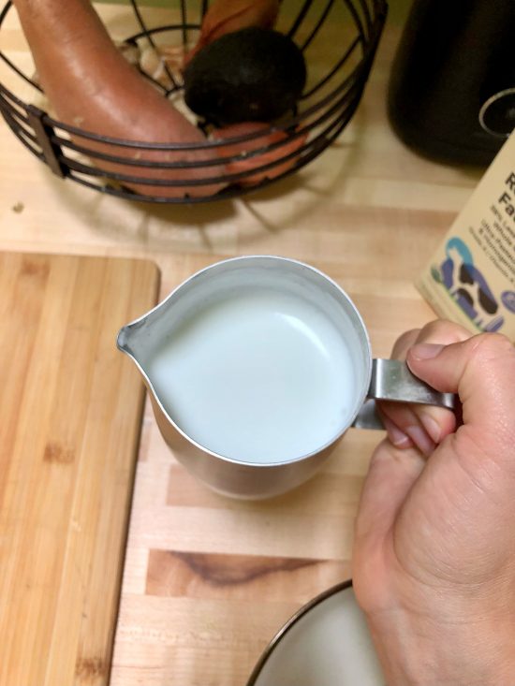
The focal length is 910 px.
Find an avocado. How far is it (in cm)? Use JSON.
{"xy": [245, 78], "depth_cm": 65.0}
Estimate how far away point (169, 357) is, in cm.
57.6
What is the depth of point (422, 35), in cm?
64.5
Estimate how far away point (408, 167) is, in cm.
75.0
